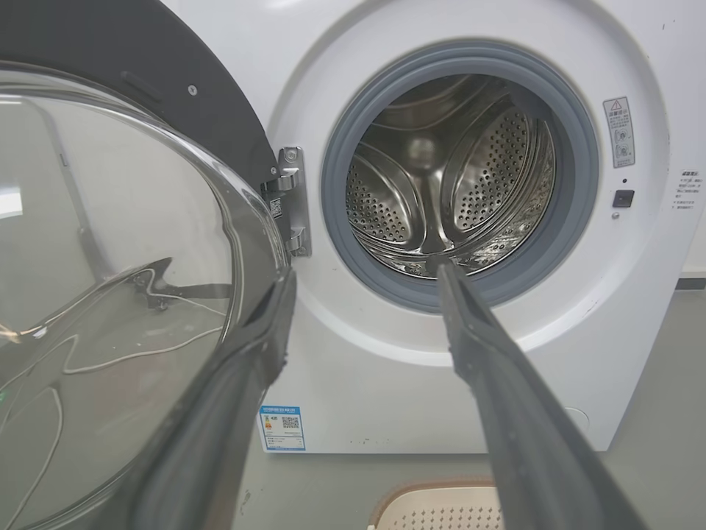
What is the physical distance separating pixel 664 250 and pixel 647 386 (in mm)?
514

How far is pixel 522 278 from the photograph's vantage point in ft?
1.594

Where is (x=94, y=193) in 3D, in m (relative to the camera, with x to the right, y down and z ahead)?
(-0.162, -0.044, 0.229)

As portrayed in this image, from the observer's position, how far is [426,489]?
0.466m

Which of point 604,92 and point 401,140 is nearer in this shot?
point 604,92

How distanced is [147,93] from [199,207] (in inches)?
3.46

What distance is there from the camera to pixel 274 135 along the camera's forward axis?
42.8 centimetres

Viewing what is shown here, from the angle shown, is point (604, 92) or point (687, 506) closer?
point (604, 92)

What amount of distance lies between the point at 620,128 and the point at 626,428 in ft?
2.003

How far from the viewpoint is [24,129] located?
0.197m

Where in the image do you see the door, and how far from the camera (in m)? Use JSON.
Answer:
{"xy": [53, 258], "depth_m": 0.223}

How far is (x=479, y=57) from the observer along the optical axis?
1.222 feet

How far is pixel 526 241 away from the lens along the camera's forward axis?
19.84 inches

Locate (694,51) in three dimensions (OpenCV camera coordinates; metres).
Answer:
(0.358, -0.225, 0.334)

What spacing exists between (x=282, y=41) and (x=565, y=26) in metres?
0.297

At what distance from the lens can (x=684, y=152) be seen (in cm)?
37.7

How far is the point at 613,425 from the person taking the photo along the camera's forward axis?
57.8 centimetres

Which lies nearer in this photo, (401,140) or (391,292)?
(391,292)
